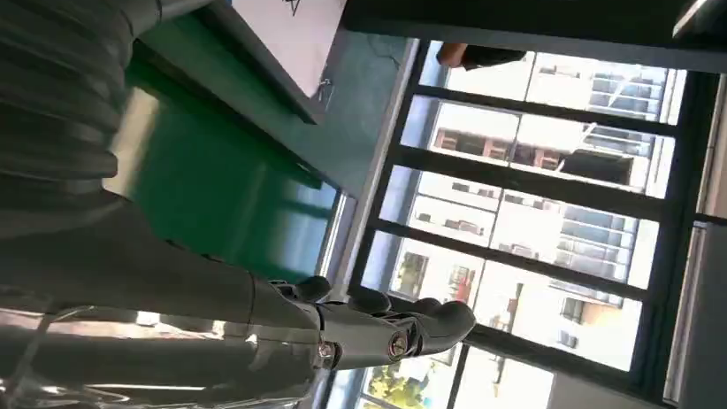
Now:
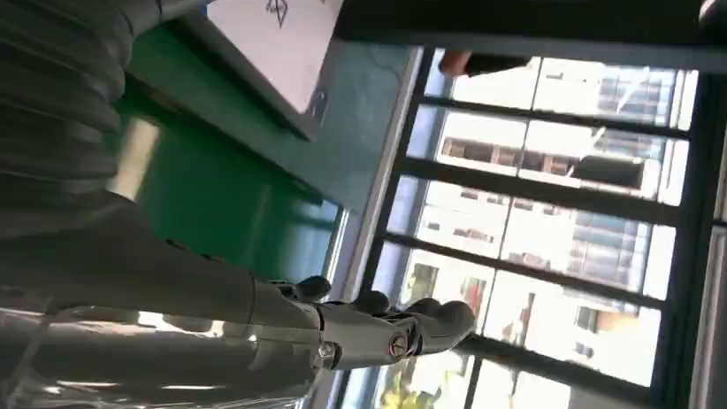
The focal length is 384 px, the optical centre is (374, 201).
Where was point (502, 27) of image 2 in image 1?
[501, 21]
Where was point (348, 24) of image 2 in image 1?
[353, 12]
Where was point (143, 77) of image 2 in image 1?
[168, 57]
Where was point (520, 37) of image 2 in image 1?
[517, 31]
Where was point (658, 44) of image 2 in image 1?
[643, 41]
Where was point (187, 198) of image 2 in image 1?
[201, 175]
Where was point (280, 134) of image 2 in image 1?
[289, 116]
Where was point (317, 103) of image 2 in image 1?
[323, 88]
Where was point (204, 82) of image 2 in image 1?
[221, 64]
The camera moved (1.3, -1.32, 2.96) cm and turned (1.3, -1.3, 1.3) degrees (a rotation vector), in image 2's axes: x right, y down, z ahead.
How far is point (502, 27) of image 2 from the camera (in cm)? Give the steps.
Match in image 1: (501, 21)
Lens distortion: small
With the camera's turn undone = (501, 21) rotated by (-1.3, 1.3, -1.3) degrees = (505, 27)
Disparity in x = 505 - 502 = 3 px, too small to triangulate
Depth by eye ≈ 45.6 cm
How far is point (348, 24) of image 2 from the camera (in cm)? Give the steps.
Match in image 1: (353, 12)
Lens distortion: small
With the camera's turn undone = (353, 12) rotated by (-1.3, 1.3, -1.3) degrees = (358, 23)
Disparity in x = 358 - 348 = 10 px
Pixels from centre = 358 - 374 = -16 px
Depth = (focal length · move right - pixels from centre · move ahead) / disparity = (384 · 1.3 - (-16) · 2.96) / 10 = (499.2 - (-47.36)) / 10 = 546.56 / 10 = 54.7 cm
